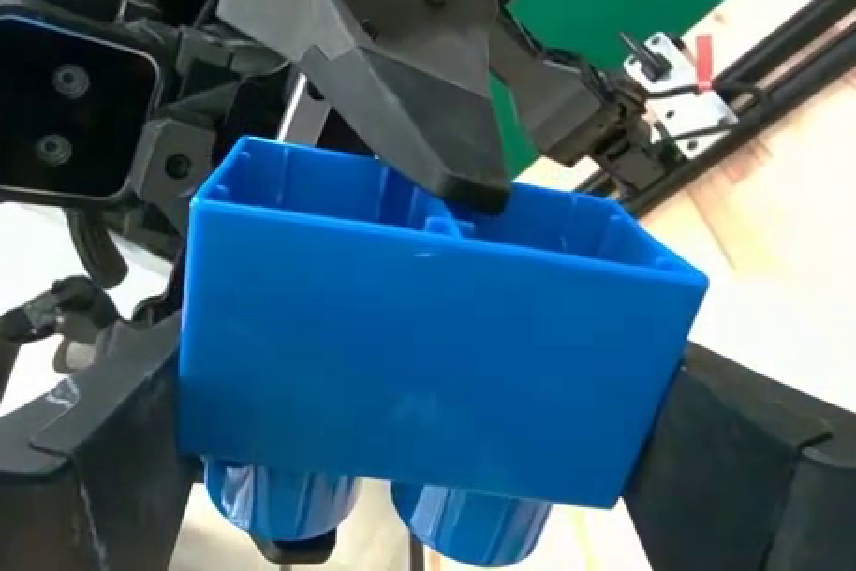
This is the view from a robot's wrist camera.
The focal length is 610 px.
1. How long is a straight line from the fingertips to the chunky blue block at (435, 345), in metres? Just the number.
0.031
